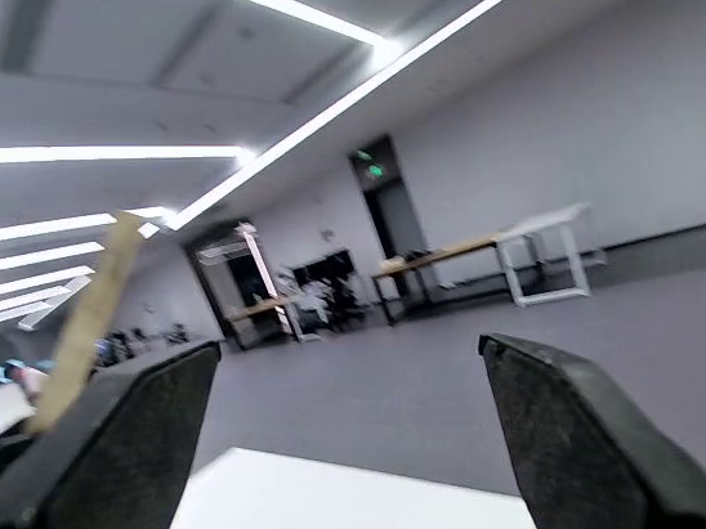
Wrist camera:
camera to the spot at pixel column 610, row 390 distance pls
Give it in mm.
60 mm.
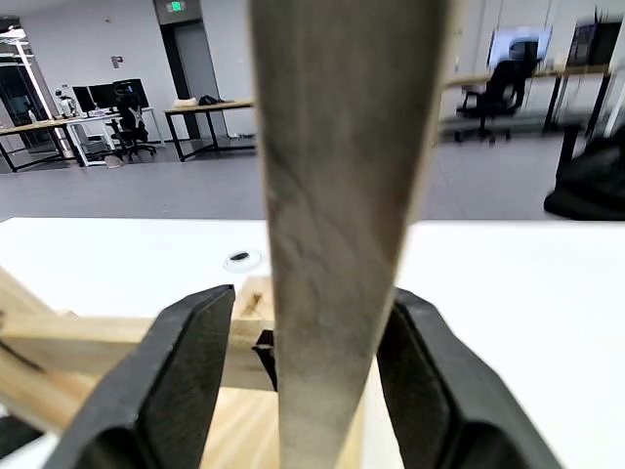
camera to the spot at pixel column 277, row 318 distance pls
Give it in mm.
67 mm.
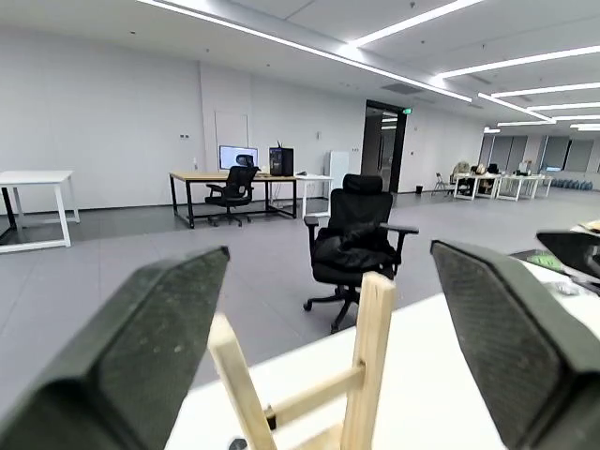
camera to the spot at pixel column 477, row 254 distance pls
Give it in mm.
73 mm.
